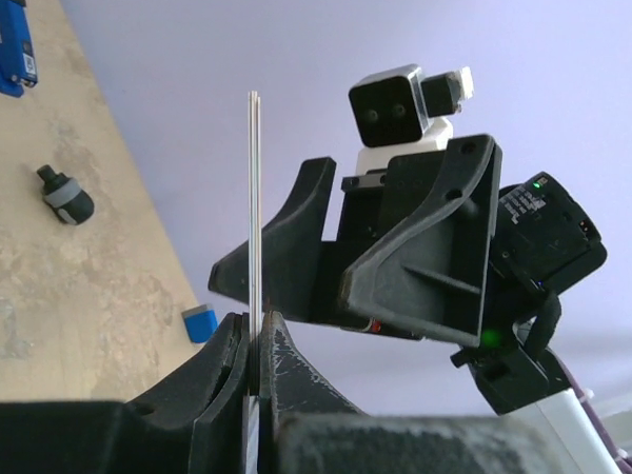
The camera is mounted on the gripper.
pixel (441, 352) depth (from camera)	0.746 m
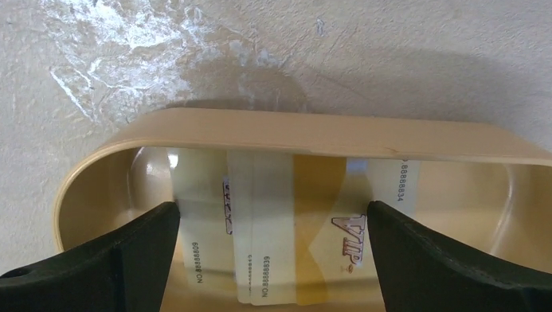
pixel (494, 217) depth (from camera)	0.159 m
